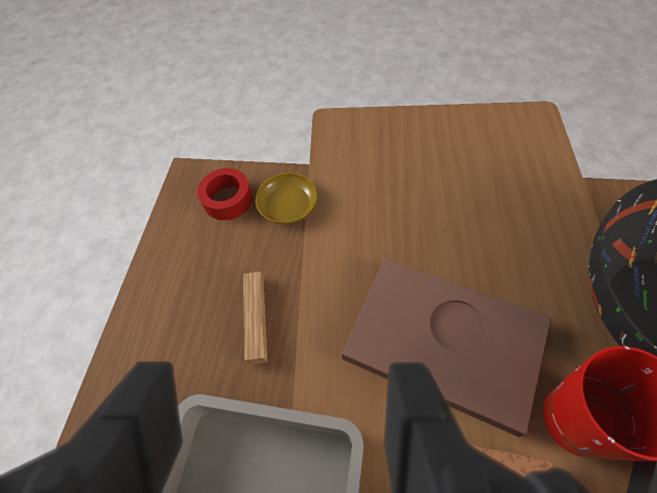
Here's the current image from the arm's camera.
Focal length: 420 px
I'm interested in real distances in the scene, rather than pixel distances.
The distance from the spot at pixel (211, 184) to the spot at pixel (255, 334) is 16 centimeters.
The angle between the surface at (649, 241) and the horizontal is 47°.
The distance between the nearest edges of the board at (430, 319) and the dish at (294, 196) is 8 centimeters.
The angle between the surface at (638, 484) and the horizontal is 90°.
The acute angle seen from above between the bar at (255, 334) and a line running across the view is 83°.
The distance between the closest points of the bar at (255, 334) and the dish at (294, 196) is 5 centimeters.
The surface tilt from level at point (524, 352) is 0°.
